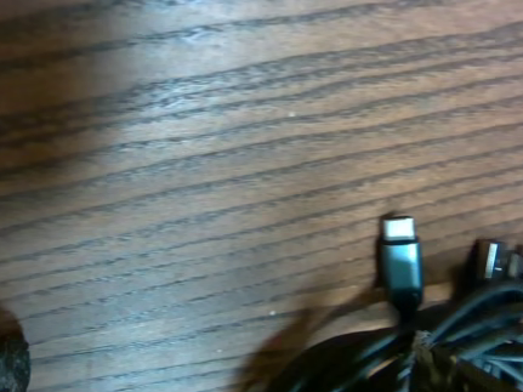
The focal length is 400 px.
<question>How far are the fingers' ends from the small connector at <399, 260>?</question>
<answer>Approximately 65 mm.</answer>
